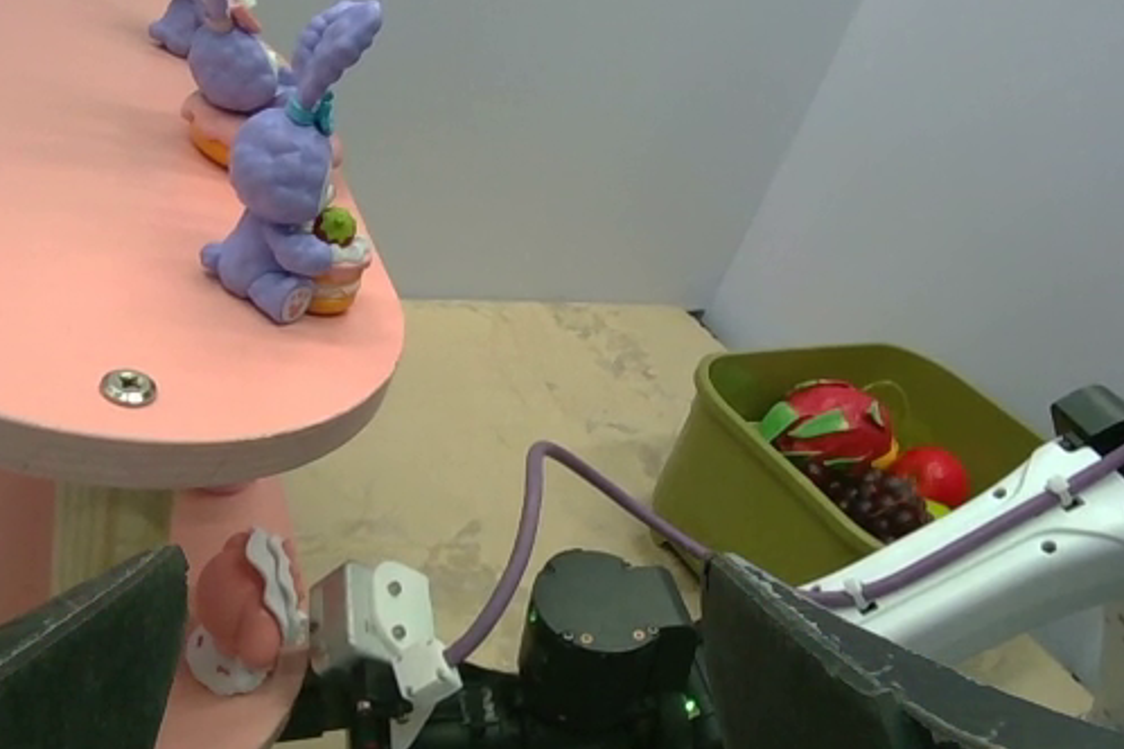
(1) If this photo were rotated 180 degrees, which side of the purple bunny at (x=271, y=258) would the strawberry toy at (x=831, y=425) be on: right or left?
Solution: left
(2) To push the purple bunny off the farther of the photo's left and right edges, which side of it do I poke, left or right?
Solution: left
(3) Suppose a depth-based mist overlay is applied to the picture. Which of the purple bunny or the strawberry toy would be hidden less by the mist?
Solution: the purple bunny
